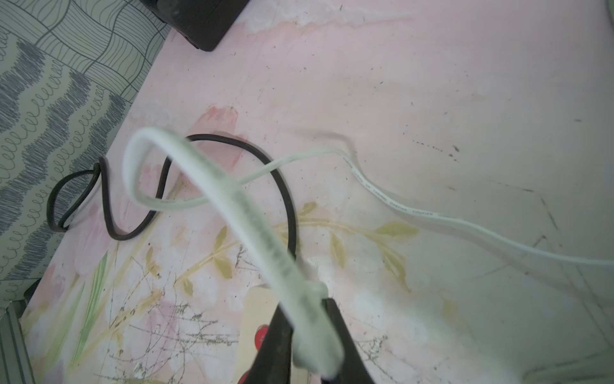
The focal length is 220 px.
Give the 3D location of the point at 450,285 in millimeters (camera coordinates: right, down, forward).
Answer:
(95, 59, 140)

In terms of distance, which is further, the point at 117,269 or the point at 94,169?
the point at 94,169

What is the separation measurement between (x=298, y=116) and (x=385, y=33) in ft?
0.37

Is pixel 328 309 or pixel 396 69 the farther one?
pixel 396 69

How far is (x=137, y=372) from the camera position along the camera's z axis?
0.23 m

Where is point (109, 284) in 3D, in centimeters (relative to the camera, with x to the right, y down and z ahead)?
(-26.1, 12.0, 28.9)

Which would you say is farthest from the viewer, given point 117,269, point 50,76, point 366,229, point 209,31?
point 50,76

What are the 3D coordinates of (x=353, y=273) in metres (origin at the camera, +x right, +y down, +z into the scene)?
(0.038, 0.061, 0.166)

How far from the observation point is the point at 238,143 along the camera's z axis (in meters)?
0.25

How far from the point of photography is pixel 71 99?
0.37m

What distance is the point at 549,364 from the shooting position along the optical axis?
0.11 metres

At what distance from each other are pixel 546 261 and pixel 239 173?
24.9 cm

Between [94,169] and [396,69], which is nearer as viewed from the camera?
[396,69]

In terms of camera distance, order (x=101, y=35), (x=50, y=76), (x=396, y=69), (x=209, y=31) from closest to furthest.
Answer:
(x=396, y=69), (x=209, y=31), (x=50, y=76), (x=101, y=35)

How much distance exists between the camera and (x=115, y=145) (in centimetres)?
38.1

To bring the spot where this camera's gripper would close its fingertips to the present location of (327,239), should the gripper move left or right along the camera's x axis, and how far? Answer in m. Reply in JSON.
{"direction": "right", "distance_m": 0.020}

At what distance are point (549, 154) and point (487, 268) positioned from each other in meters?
0.08

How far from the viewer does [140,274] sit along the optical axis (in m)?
0.27

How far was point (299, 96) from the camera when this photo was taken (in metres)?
0.24

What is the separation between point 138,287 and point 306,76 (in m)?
0.31

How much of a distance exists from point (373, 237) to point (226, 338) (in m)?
0.16

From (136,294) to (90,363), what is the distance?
9.7 centimetres

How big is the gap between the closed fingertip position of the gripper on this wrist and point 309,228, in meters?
0.10

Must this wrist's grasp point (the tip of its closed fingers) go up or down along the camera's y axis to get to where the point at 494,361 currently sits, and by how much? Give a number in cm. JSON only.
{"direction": "down", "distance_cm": 4.1}

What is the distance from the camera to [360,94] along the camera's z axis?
0.674ft

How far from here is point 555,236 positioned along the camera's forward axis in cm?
12.6

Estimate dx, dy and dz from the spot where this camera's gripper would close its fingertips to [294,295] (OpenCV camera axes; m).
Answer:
(-0.004, -0.014, -0.016)
